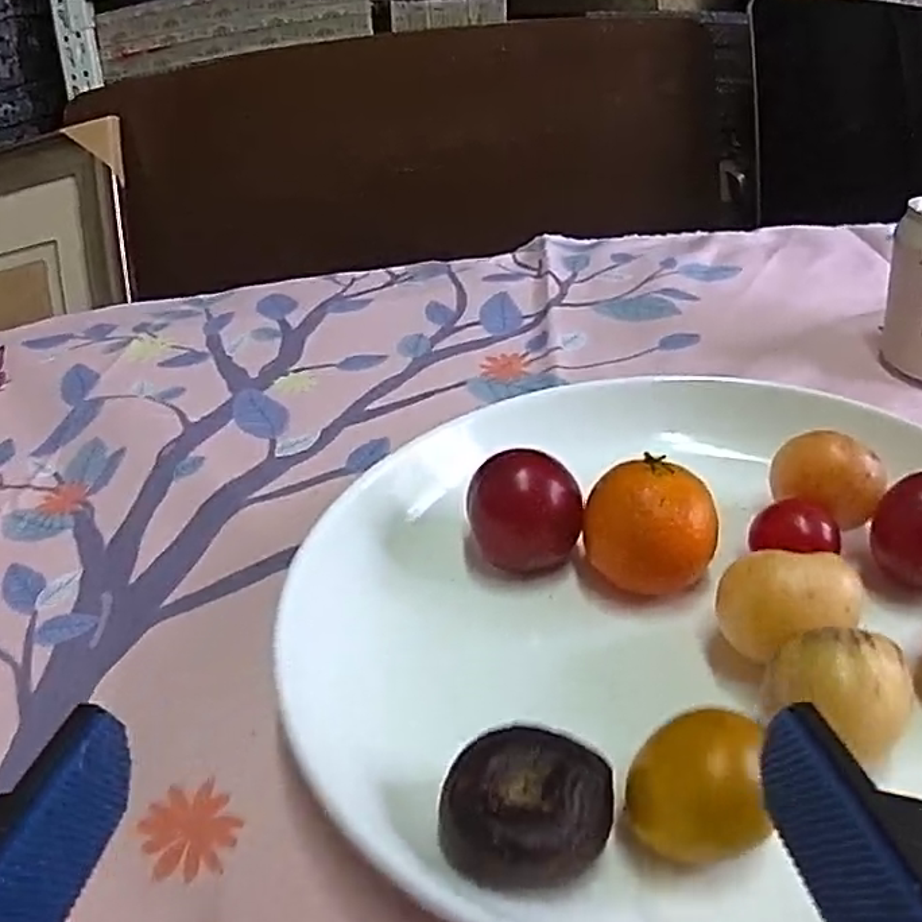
Question: Pushing it away from the image centre, which direction does the mandarin at x=649, y=523 go: left or right?
Answer: right

Question: Suppose a cable pulls the dark red plum and the dark round fruit at x=525, y=809 toward the lens at the same speed. Does the dark round fruit at x=525, y=809 arrive first?
Answer: yes

